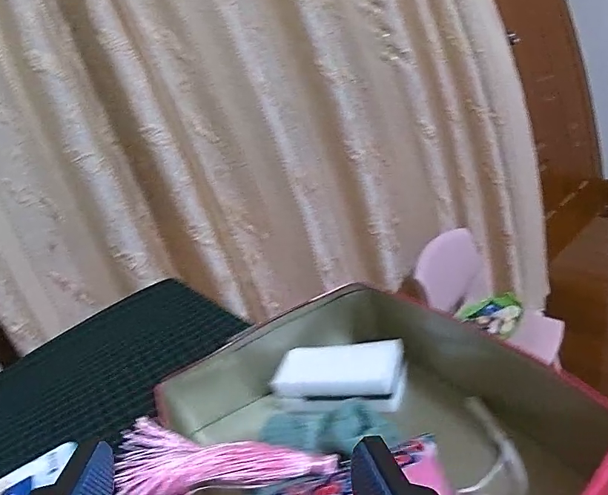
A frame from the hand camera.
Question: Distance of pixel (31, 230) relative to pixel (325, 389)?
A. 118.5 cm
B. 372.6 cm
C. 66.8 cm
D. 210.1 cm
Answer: C

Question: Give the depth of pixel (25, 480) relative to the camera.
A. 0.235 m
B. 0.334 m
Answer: A

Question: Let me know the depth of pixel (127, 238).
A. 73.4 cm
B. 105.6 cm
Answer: A

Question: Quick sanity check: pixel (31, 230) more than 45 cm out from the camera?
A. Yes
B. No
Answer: A

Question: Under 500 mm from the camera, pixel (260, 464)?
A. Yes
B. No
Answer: A

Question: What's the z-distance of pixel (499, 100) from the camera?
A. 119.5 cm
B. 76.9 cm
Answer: A

